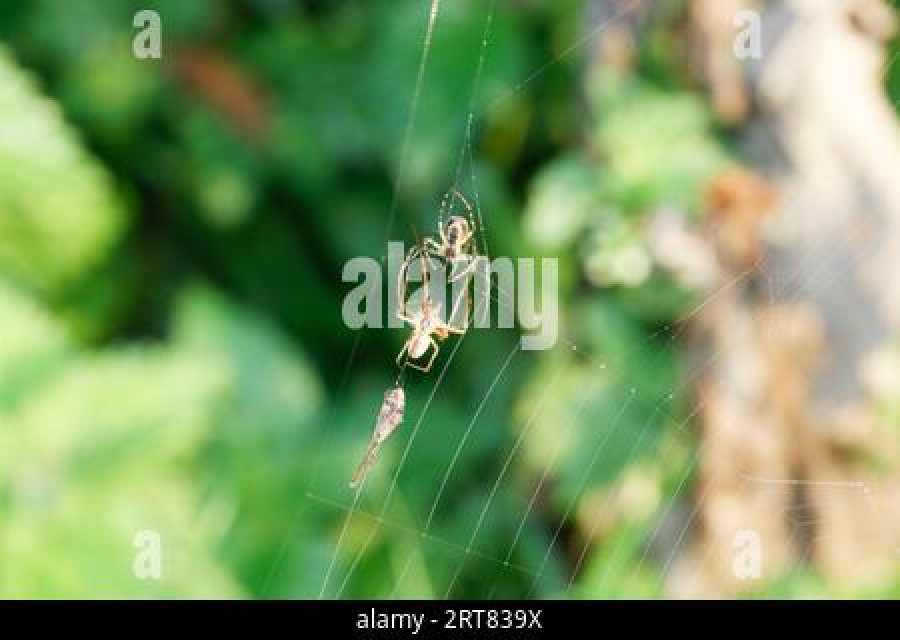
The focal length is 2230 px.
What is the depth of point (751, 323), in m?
0.39
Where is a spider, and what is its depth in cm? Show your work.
Location: (447, 255)
Edge pixels: (409, 321), (465, 197)
Apparent span = √((465 - 409)² + (321 - 197)²) = 136 px
Physical span ≈ 2.0 cm
Depth = focal length · physical span / apparent span = 2230 · 2.0 / 136 = 32.8 cm
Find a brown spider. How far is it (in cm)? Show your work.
Location: (425, 323)
Edge pixels: (423, 251), (425, 371)
Apparent span = √((425 - 423)² + (371 - 251)²) = 120 px
Physical span ≈ 1.8 cm
Depth = focal length · physical span / apparent span = 2230 · 1.8 / 120 = 33.5 cm
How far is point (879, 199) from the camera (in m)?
0.38
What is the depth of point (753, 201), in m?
0.38
